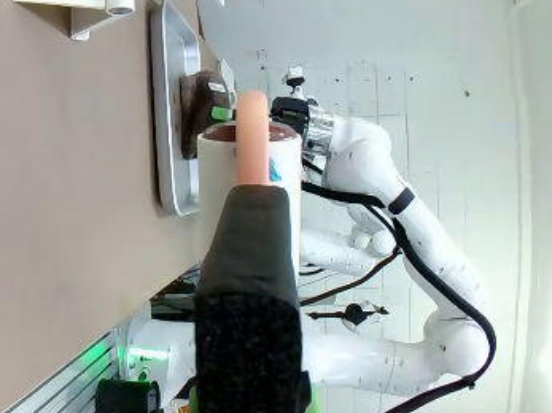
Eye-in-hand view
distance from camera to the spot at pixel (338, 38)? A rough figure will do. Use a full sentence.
In this image, the depth of the spot at pixel (338, 38) is roughly 3.9 m.

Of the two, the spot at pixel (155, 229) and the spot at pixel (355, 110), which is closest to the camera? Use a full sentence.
Weighing the spot at pixel (155, 229) against the spot at pixel (355, 110) for camera distance, the nearer is the spot at pixel (155, 229).

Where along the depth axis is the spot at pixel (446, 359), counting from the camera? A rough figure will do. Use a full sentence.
By my estimate, the spot at pixel (446, 359) is 0.9 m from the camera.

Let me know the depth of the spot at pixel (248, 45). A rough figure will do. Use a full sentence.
The distance from the camera to the spot at pixel (248, 45) is 4.0 m.

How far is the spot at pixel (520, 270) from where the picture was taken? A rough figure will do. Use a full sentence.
The spot at pixel (520, 270) sits 3.7 m from the camera.

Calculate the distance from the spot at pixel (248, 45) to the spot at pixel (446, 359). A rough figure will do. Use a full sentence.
The spot at pixel (248, 45) and the spot at pixel (446, 359) sit about 3.4 m from each other.

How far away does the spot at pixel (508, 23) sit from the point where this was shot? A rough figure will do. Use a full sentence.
The estimated depth of the spot at pixel (508, 23) from the camera is 3.7 m.

